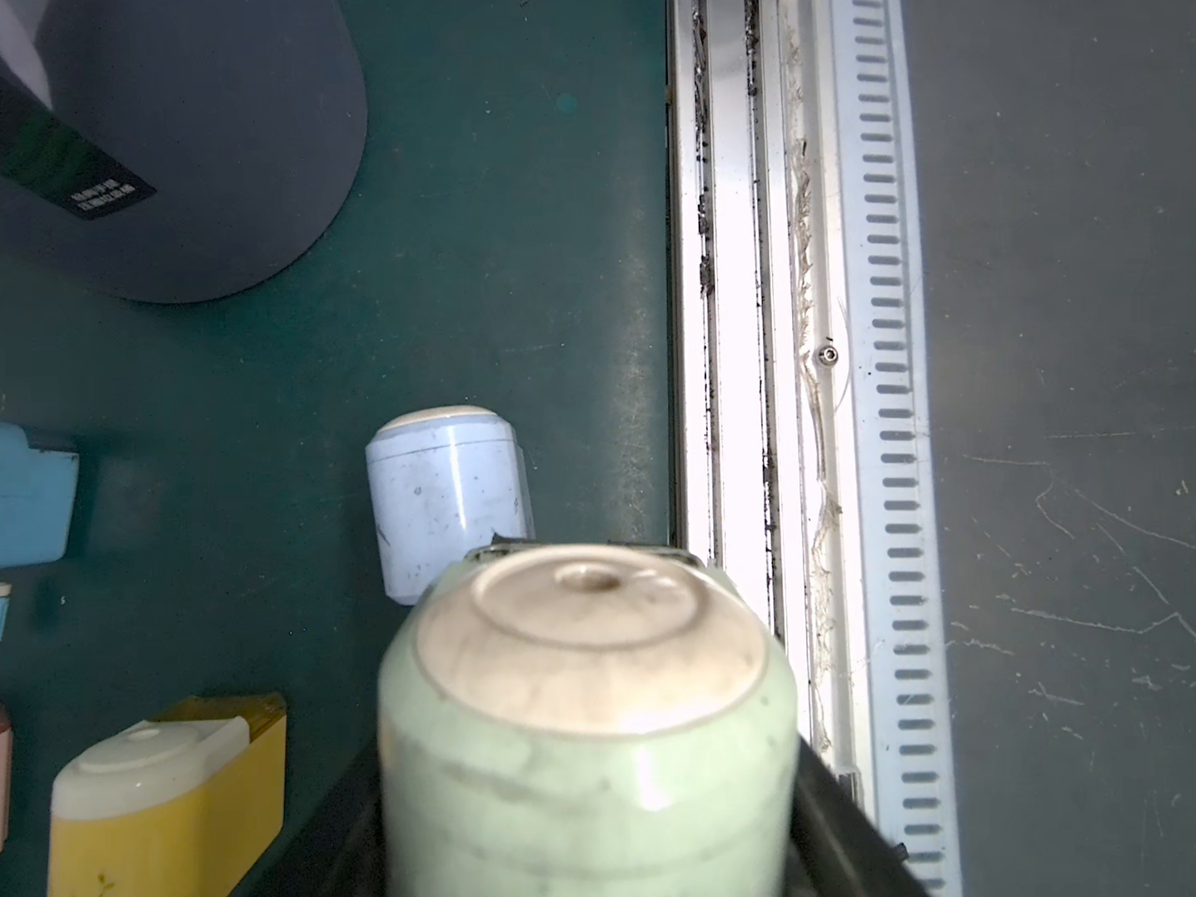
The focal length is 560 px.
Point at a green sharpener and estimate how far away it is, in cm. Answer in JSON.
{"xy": [587, 730], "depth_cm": 5.8}
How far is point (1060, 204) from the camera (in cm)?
30.5
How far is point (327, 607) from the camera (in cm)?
27.1
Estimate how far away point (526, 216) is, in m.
0.298
